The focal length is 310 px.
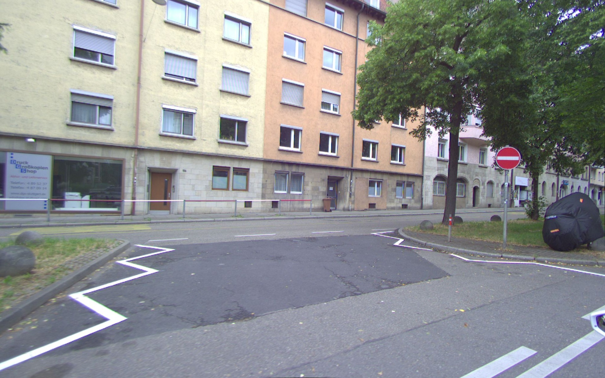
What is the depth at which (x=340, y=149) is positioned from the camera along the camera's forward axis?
2270 cm

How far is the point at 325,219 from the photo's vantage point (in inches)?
644

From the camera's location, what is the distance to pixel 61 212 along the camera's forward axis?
14.3 meters

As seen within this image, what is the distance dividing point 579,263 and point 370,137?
1823 centimetres

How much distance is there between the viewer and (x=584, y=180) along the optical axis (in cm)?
5084

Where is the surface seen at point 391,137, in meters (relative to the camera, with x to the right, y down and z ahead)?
(7.08, -4.26, 25.41)

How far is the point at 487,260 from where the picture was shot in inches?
296

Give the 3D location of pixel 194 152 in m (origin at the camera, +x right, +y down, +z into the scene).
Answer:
(-6.18, -2.06, 17.37)

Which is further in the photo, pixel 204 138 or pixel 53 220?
pixel 204 138

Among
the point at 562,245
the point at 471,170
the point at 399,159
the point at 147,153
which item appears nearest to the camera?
the point at 562,245

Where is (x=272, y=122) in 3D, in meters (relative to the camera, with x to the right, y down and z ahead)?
(-2.07, -4.21, 19.77)

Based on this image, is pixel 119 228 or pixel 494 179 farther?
pixel 494 179

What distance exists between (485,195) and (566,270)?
3065 cm

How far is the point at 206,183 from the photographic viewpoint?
58.3 feet

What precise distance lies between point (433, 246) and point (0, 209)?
56.7ft

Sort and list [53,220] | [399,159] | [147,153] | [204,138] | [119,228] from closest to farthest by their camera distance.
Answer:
[119,228]
[53,220]
[147,153]
[204,138]
[399,159]

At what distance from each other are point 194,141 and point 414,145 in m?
18.3

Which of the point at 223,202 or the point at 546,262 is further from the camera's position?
the point at 223,202

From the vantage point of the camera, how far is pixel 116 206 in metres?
15.9

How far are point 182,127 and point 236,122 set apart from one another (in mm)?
3109

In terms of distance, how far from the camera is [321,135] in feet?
84.2

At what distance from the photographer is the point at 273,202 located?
2021 centimetres

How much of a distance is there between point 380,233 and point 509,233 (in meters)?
3.98
